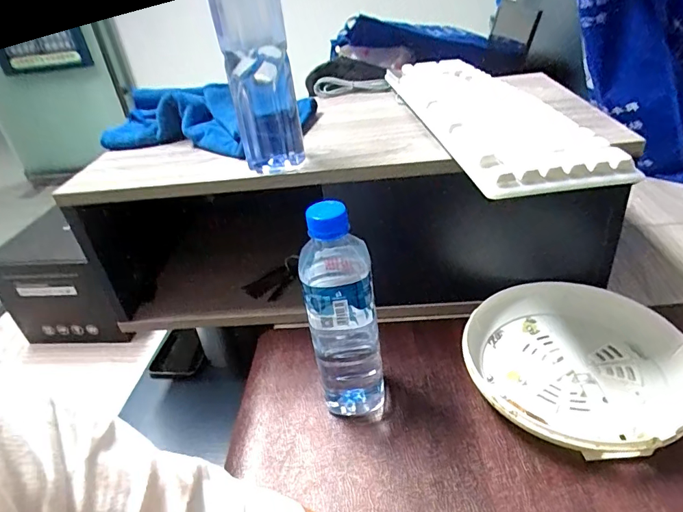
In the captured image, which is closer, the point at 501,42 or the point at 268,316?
the point at 268,316

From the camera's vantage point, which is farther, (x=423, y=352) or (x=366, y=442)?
(x=423, y=352)

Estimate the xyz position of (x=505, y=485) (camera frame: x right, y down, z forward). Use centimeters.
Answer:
(13.6, 19.1, 37.7)

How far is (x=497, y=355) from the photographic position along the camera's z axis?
48.4 centimetres

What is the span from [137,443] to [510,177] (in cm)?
30.9

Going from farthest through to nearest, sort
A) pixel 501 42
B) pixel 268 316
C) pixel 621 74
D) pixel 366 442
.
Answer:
1. pixel 501 42
2. pixel 621 74
3. pixel 268 316
4. pixel 366 442

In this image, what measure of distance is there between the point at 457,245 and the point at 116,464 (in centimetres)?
42.5

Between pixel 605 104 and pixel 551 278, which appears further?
pixel 605 104

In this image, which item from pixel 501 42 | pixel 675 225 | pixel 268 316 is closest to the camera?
pixel 268 316

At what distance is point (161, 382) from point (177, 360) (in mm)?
49

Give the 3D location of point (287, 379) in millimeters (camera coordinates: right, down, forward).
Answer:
(-59, 135, 496)

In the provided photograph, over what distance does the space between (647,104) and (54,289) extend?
995 millimetres

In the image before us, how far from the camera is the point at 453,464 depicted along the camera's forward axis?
0.397 metres

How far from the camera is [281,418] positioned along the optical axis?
457 millimetres

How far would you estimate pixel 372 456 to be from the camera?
1.356 ft

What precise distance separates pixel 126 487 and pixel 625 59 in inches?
34.14

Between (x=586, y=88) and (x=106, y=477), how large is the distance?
35.07 inches

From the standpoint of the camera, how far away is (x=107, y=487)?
0.688ft

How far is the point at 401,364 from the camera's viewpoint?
492 millimetres

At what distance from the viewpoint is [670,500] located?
13.94 inches

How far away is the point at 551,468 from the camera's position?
1.265ft

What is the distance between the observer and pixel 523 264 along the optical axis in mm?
541

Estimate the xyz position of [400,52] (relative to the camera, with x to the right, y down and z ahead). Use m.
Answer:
(0.199, -0.688, 1.532)
